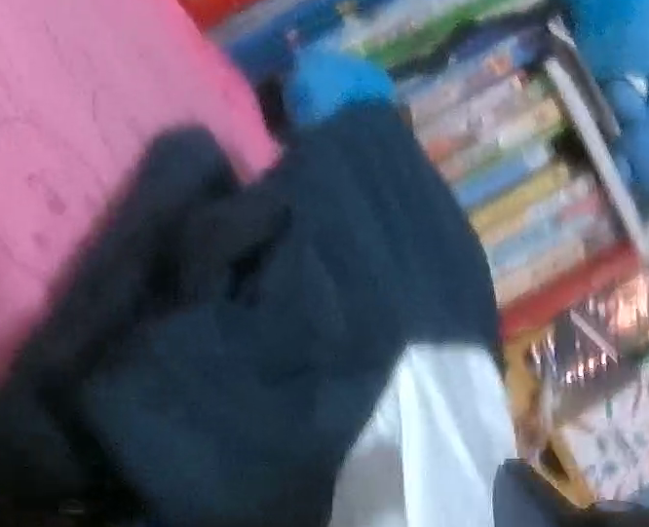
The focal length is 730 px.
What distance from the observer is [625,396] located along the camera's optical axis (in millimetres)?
631

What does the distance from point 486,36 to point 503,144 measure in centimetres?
9.5

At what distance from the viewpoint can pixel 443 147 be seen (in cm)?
59.0

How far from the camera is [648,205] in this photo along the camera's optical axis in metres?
0.626

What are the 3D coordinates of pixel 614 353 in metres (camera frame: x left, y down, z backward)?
(-0.278, 0.085, -0.655)

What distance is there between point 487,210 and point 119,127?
40.4cm

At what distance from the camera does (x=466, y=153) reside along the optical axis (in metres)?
0.592

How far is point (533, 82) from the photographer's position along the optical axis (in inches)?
22.26

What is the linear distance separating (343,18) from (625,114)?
259mm

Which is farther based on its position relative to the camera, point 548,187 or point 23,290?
point 548,187

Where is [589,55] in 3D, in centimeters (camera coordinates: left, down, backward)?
(-21.8, -17.6, -55.8)

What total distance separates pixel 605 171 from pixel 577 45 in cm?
11.1

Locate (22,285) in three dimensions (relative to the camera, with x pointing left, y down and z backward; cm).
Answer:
(7.7, 0.5, -17.4)

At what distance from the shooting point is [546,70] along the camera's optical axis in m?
0.557

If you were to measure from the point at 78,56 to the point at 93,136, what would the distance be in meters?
0.048

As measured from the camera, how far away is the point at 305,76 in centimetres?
49.1

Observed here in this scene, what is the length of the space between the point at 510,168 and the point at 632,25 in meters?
0.163

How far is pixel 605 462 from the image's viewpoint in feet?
2.119

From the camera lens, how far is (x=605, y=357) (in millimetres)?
654
